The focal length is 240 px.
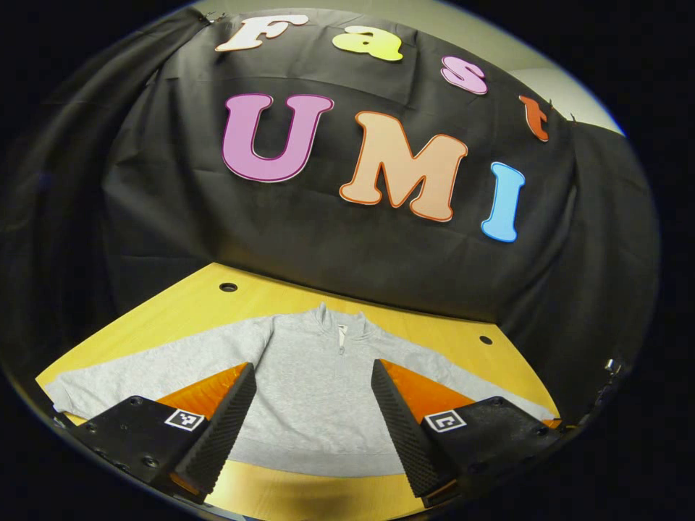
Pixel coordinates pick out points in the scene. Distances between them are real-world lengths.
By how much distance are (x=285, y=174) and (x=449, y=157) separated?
0.453 m

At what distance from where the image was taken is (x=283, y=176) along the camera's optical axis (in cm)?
55.9

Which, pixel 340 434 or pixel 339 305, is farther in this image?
pixel 339 305

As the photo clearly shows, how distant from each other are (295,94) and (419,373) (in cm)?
82.6

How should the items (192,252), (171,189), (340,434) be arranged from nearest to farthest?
(340,434) < (171,189) < (192,252)

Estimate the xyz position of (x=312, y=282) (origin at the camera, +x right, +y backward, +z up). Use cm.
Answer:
(-10.4, -68.0, -7.5)

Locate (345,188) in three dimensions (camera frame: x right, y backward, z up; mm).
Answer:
(-1, -574, 211)

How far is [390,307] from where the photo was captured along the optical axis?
692mm

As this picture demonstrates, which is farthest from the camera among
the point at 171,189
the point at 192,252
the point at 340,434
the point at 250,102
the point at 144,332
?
the point at 192,252

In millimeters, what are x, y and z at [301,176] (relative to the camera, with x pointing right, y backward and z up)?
(-114, -561, 249)

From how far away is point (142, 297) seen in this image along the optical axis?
22.71 inches

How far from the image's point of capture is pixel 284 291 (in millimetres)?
639

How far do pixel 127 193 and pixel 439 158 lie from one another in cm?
95.0

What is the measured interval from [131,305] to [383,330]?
87.5 cm

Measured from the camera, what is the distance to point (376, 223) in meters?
0.616

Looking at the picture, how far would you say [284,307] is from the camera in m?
0.563

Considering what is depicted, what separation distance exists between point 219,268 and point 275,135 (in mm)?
491

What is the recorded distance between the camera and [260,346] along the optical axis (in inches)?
15.47

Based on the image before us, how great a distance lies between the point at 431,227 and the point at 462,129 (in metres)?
0.363

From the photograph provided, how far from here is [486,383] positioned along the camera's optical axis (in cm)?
39.4

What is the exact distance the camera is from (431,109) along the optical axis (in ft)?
1.620

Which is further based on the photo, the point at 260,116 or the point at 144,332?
the point at 260,116

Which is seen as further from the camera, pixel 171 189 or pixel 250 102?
pixel 171 189
